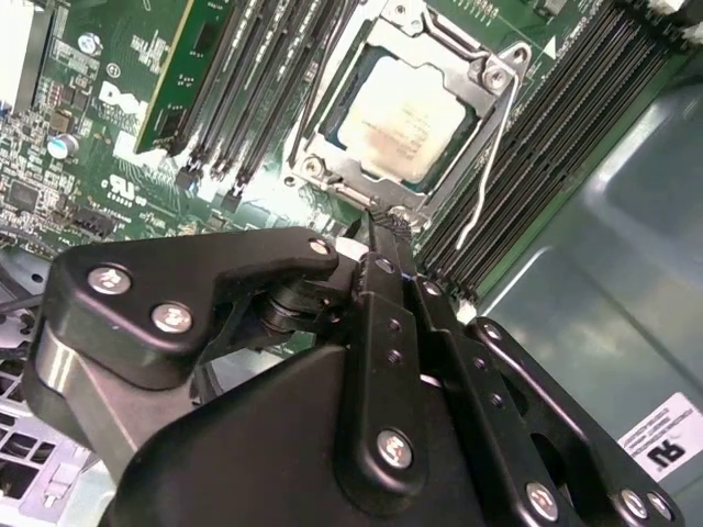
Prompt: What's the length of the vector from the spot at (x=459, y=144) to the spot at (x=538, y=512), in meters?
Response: 0.154 m

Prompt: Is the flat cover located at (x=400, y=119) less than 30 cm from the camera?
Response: yes

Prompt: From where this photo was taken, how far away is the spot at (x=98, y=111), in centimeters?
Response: 18.1 cm

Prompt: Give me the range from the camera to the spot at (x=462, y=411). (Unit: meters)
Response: 0.083 m

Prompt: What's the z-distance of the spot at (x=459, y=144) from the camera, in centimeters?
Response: 18.9 cm

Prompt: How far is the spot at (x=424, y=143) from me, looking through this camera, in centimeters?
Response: 18.4 cm

